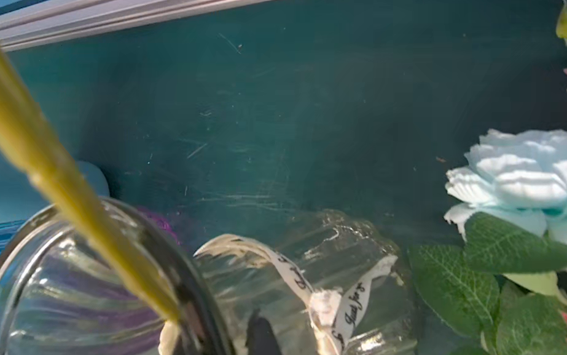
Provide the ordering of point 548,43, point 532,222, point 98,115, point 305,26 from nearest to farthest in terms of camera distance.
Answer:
point 532,222, point 548,43, point 305,26, point 98,115

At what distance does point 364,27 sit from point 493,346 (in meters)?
0.20

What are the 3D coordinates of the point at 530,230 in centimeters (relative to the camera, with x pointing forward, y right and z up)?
(20.5, 10.5, -1.9)

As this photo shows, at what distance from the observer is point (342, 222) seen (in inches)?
11.78

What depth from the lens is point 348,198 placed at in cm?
30.4

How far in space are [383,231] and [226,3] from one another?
18.9cm

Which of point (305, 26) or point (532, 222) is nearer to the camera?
point (532, 222)

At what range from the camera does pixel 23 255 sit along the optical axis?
130 millimetres

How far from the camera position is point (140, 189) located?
1.302 feet

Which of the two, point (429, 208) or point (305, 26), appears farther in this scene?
point (305, 26)

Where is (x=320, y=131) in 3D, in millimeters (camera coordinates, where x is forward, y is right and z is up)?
(320, 26, 35)

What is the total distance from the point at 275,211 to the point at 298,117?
2.80 inches

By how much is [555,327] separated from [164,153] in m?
0.30

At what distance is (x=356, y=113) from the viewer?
309 millimetres

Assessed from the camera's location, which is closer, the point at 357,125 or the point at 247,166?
the point at 357,125

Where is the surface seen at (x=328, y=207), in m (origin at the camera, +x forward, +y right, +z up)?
(0.310, 0.029, -0.017)

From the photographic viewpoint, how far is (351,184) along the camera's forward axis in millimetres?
304

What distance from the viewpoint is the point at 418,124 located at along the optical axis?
289mm

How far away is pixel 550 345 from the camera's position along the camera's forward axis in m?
0.23

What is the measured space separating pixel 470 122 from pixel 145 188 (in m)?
0.28

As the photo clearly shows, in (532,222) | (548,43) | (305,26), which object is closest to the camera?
(532,222)

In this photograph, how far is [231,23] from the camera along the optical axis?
1.231 feet

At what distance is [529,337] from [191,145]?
265 millimetres
